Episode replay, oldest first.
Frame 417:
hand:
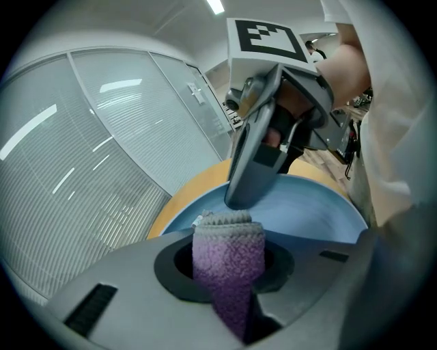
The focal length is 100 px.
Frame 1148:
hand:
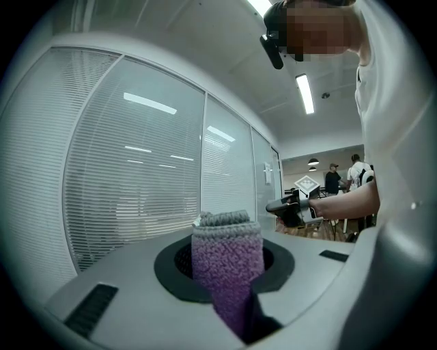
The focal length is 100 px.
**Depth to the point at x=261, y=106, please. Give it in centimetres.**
269.6 centimeters.

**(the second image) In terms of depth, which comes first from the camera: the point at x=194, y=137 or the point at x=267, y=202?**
The point at x=194, y=137.

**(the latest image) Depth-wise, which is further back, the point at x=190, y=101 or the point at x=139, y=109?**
The point at x=190, y=101.

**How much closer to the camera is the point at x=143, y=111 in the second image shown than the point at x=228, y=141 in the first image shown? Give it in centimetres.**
181.4 centimeters.

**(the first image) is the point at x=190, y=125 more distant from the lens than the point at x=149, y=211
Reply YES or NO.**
YES.

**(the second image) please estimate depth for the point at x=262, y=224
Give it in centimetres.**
179.4 centimeters.

